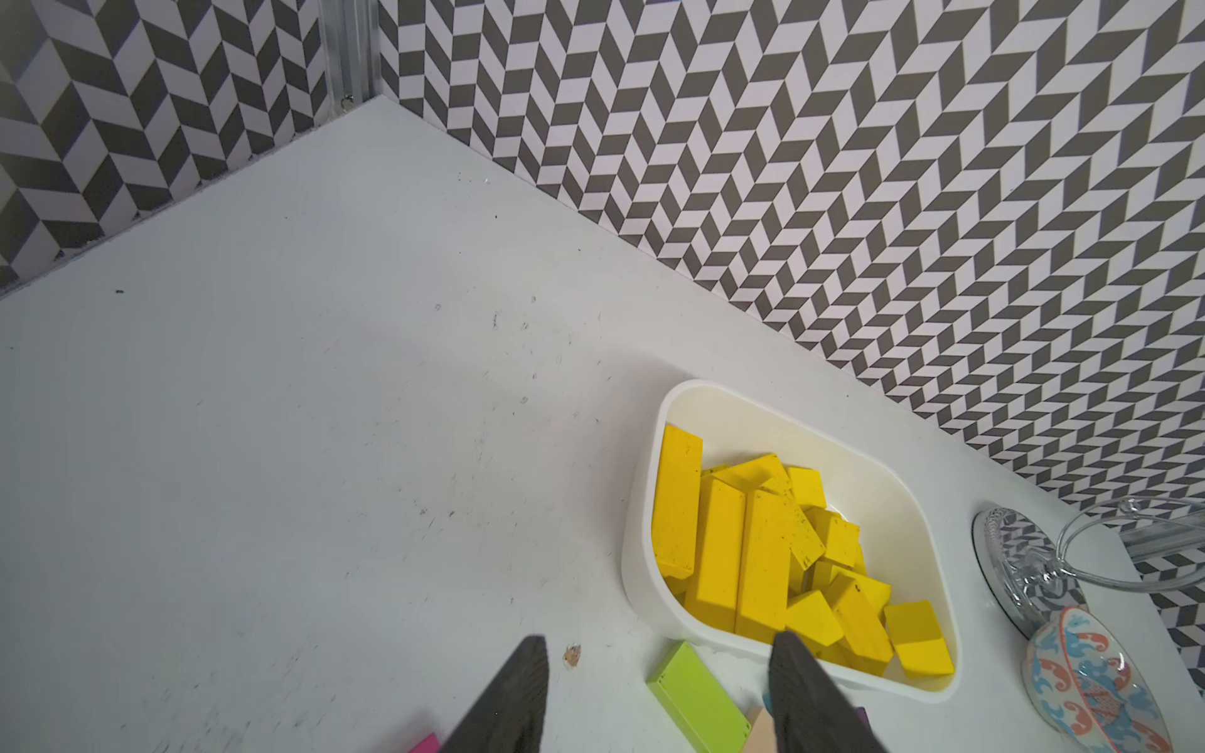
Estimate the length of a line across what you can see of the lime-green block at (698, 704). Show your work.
True size ≈ 3.4 cm
Edge pixels: (674, 723), (722, 687)
Apparent size = √((722 − 674)² + (723 − 687)²) = 60 px
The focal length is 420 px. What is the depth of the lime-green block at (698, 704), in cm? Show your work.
Distance = focal length × true size ÷ apparent size = 420 × 3.4 ÷ 60 = 23.8 cm
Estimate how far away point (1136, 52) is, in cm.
30.6
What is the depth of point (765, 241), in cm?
45.4
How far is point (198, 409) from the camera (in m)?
0.22
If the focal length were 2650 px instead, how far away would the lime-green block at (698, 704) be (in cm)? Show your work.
Distance = focal length × true size ÷ apparent size = 2650 × 3.4 ÷ 60 = 150.2 cm
